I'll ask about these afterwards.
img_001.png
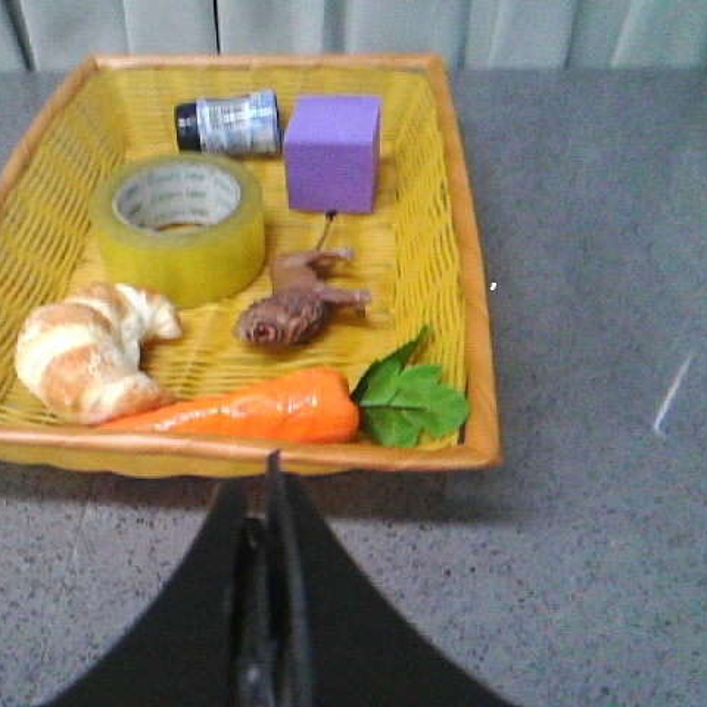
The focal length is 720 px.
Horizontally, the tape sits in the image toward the left.
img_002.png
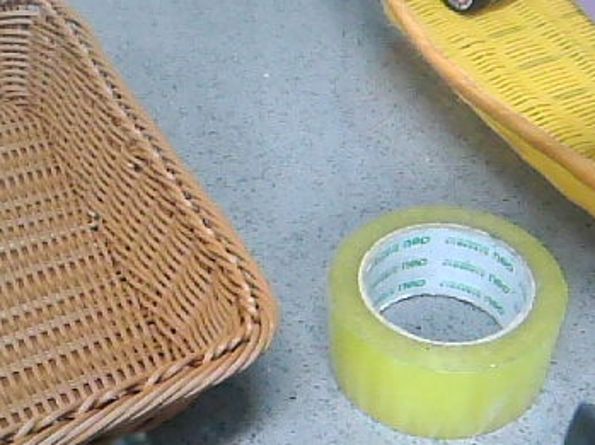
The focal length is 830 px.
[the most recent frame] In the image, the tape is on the right.
